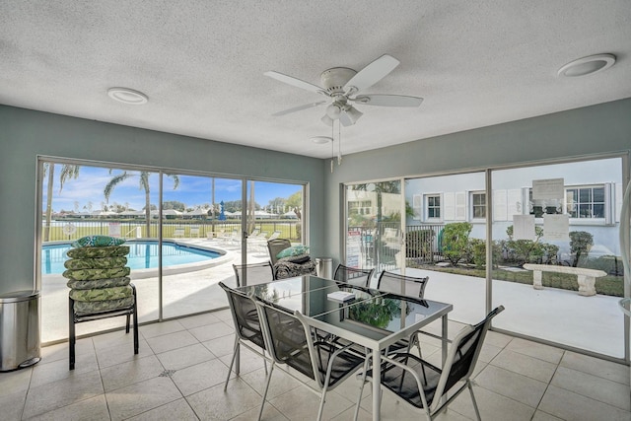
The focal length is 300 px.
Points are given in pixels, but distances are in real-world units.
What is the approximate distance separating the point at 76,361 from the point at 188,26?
3.28 m

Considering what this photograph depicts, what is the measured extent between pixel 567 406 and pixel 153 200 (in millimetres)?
4807

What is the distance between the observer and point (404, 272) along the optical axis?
15.9 ft

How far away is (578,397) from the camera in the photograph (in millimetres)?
2377

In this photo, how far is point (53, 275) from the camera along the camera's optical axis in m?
3.43

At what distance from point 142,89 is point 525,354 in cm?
464

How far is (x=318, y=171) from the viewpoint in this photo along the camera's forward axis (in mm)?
6078

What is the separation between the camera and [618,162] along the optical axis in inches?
119

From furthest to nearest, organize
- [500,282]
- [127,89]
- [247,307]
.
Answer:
[500,282], [127,89], [247,307]

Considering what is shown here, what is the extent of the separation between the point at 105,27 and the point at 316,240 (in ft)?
15.4

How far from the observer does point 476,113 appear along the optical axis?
3332 millimetres

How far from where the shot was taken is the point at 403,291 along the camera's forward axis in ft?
9.09

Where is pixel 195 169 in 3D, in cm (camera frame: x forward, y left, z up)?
(442, 178, 62)

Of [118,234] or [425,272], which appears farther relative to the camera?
[425,272]

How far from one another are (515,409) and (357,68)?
284 centimetres

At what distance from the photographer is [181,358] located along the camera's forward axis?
304 centimetres

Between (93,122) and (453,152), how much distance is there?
15.3 ft

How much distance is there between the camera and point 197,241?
179 inches

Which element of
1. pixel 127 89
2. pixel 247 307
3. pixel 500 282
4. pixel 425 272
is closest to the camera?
pixel 247 307

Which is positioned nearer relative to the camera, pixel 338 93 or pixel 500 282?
pixel 338 93

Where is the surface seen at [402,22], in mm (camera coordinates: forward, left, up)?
(1753, -515, 1111)

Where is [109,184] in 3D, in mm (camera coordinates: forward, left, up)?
(3775, 2612, 326)

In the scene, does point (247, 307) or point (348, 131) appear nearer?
point (247, 307)
